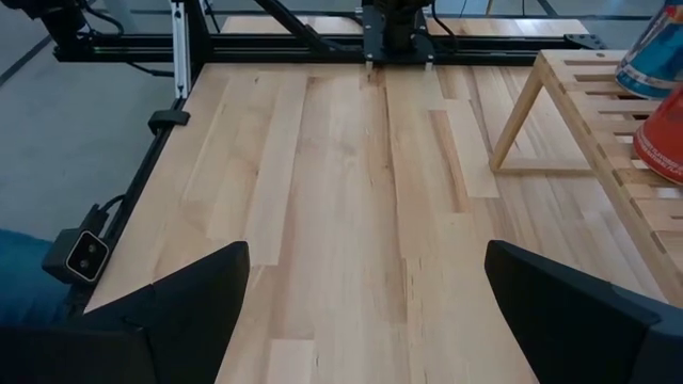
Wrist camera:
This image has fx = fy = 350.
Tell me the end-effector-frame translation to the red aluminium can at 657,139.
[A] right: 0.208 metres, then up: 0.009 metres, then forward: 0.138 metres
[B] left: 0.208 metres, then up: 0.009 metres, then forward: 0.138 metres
A
